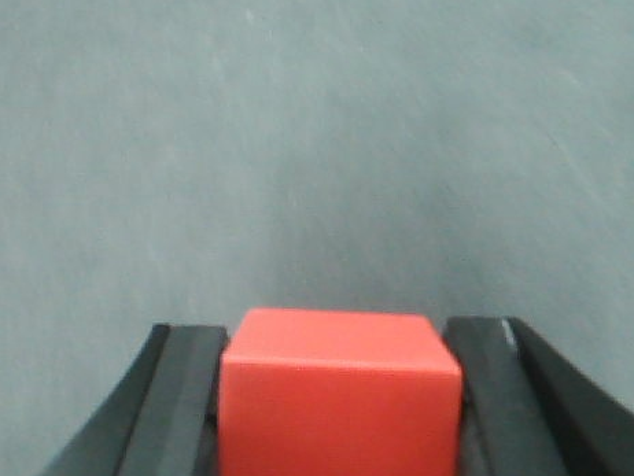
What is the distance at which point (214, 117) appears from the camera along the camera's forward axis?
328 millimetres

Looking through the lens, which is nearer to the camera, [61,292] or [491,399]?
[491,399]

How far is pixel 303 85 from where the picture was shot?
0.334 m

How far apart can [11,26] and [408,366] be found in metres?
0.321

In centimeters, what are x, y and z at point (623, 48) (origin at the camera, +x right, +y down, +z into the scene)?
(16.0, -9.9, 34.7)

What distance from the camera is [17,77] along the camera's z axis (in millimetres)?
331

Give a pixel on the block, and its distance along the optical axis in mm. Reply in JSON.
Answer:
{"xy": [339, 423], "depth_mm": 98}

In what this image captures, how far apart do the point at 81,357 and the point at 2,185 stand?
9.0 centimetres

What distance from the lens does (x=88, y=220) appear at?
1.015ft

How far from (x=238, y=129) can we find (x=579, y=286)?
174 millimetres

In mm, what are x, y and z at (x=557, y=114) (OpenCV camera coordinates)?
(120, -62, 335)

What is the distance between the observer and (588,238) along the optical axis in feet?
1.033

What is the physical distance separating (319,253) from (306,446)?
210 millimetres

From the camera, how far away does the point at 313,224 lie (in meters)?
0.312

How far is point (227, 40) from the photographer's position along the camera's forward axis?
1.120 feet

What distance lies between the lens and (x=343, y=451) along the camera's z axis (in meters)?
0.099

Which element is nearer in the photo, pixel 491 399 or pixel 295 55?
pixel 491 399

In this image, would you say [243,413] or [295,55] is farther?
[295,55]
